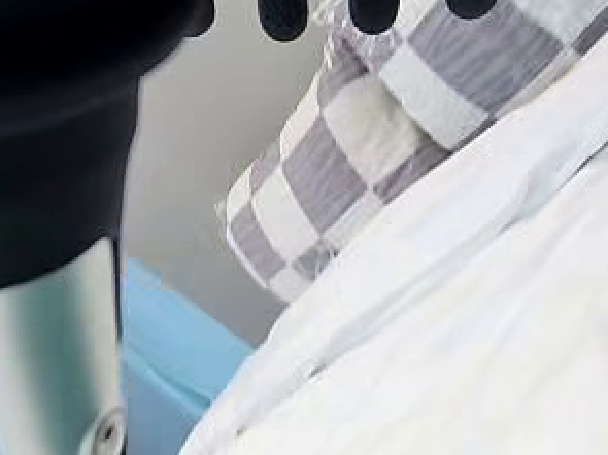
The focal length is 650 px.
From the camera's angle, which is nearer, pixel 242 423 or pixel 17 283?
pixel 17 283

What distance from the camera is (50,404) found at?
0.081 meters

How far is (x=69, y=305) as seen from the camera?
70mm

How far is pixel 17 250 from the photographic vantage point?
6.1cm

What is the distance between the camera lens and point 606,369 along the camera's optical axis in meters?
0.391

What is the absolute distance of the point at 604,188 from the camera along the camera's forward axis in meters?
0.521

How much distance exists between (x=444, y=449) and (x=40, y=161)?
0.479 meters

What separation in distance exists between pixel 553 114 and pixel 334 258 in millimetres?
466

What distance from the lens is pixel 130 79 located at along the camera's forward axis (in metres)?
0.061

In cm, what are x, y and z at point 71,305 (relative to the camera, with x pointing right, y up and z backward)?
(-2.5, -0.8, -7.1)

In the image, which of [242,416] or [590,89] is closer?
[590,89]

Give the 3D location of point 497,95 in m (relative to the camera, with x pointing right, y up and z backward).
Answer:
(0.223, 0.152, -0.739)

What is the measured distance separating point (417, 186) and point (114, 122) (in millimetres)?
780

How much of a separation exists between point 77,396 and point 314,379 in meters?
0.837

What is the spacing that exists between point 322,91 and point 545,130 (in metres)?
0.414

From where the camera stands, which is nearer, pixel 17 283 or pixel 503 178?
pixel 17 283

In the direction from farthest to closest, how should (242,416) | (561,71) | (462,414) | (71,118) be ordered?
1. (242,416)
2. (561,71)
3. (462,414)
4. (71,118)

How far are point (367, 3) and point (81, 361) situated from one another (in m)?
0.135

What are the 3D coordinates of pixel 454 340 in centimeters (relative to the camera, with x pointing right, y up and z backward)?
(13.1, -9.7, -58.4)

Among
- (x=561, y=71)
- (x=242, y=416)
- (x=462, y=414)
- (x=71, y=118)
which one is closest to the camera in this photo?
(x=71, y=118)

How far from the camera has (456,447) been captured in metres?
0.477

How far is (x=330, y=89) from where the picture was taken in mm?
939

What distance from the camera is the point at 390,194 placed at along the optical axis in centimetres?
90.5
